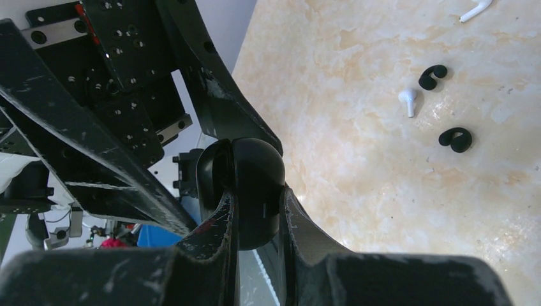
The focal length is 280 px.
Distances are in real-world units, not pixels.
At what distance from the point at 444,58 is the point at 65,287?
0.336m

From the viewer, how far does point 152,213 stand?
0.137 meters

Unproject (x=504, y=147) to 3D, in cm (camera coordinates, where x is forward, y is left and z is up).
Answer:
(23.2, -19.9, 0.6)

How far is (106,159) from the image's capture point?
0.121 meters

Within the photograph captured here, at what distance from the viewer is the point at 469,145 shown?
0.249 m

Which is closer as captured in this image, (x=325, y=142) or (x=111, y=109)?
(x=111, y=109)

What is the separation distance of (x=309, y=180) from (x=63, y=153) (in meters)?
0.339

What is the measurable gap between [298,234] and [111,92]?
0.147 m

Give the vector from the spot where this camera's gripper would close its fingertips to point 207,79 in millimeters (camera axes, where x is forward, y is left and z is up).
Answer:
(18, 34, 66)

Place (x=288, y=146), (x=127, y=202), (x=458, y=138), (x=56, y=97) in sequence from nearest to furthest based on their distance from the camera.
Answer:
1. (x=56, y=97)
2. (x=127, y=202)
3. (x=458, y=138)
4. (x=288, y=146)

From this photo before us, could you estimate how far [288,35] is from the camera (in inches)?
19.94

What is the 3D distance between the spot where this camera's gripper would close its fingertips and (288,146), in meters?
0.338

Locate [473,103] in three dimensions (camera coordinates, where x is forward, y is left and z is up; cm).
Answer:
(25.3, -18.8, 4.8)

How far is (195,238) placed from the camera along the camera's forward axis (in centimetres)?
8.0

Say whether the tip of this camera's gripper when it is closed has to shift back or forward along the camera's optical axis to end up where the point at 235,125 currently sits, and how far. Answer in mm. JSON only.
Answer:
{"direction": "forward", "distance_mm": 28}

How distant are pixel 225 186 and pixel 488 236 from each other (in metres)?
0.241

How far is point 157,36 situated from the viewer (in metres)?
0.170

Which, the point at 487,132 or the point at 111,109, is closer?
the point at 111,109

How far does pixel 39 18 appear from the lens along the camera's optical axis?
0.442 feet

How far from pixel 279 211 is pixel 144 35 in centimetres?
13.0

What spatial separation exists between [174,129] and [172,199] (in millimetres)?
90

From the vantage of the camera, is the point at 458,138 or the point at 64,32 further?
the point at 458,138

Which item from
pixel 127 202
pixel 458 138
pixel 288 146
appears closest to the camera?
pixel 127 202

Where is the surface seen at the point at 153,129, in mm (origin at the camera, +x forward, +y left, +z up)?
(183, 78, 17)

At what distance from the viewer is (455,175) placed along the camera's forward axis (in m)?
0.261

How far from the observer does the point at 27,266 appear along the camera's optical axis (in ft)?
0.107

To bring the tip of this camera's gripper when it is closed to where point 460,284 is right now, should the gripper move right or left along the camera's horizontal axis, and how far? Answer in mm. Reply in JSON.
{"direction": "right", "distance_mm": 26}
